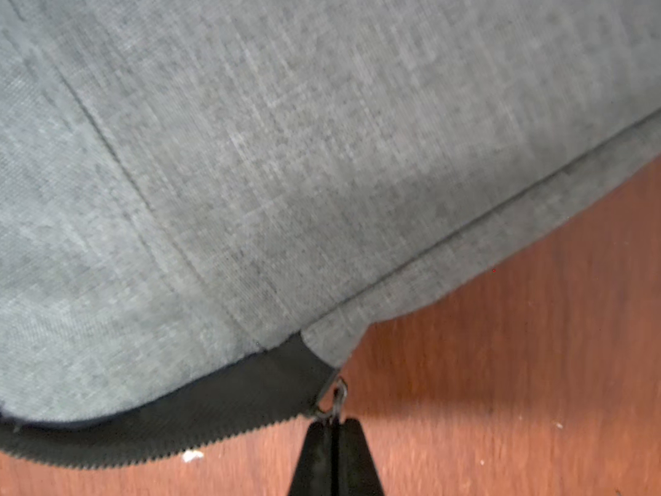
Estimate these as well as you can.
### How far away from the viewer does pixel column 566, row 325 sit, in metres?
0.106 m

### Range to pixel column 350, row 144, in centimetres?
7.5 cm

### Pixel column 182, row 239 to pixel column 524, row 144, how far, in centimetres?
6.7 cm

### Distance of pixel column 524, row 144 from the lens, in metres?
0.074 m

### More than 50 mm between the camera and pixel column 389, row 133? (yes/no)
yes

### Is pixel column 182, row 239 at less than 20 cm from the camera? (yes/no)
yes

